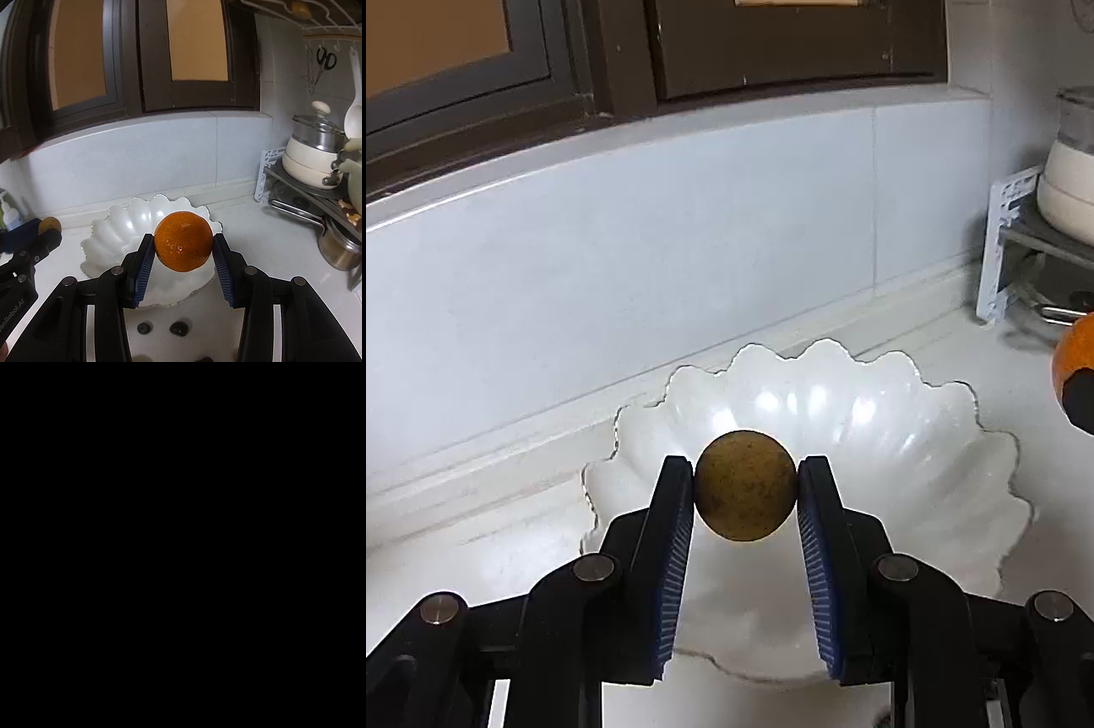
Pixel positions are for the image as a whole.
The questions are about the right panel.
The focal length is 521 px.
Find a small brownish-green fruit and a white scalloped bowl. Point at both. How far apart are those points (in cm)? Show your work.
Small brownish-green fruit: at (747, 496), depth ≈ 11.3 cm
White scalloped bowl: at (929, 441), depth ≈ 36.7 cm
Gap in the image plane ≈ 14.3 cm
Depth gap = 36.7 − 11.3 = 25.4 cm
Distance = √(gap in the image plane² + depth gap²) = √(14.3² + 25.4²) = 29.1 cm
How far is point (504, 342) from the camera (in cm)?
35.6
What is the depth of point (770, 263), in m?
0.445
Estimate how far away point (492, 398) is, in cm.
36.9
